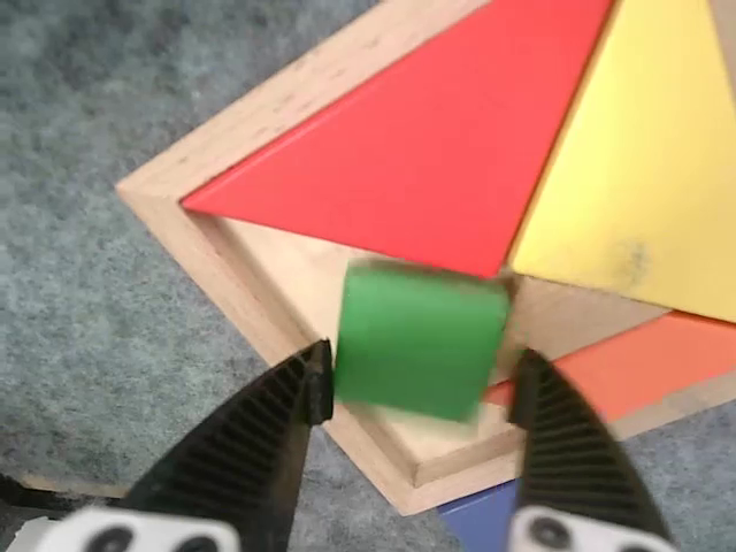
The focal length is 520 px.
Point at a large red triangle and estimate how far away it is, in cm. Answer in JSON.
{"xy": [426, 161], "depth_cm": 10.6}
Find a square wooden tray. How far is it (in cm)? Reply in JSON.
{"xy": [231, 246], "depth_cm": 12.2}
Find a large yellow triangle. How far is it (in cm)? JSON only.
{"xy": [644, 173], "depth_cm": 10.6}
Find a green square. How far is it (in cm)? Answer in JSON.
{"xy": [420, 338], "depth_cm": 11.5}
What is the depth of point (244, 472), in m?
0.086
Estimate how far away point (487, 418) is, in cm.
14.7
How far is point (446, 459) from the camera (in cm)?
15.4
